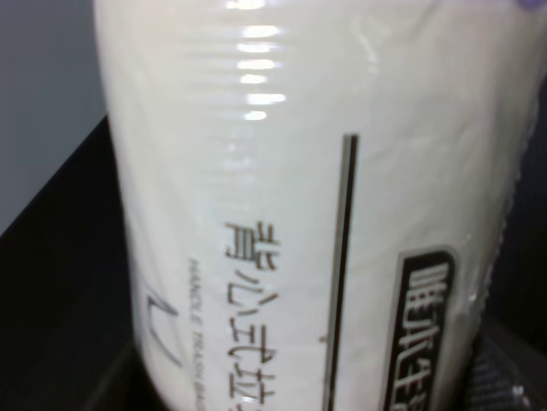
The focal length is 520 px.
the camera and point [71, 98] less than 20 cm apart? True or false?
false
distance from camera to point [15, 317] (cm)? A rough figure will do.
46
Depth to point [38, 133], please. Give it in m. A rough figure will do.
0.54
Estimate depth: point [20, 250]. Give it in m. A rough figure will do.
0.49
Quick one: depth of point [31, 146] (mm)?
539
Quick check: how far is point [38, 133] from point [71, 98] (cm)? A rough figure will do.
5
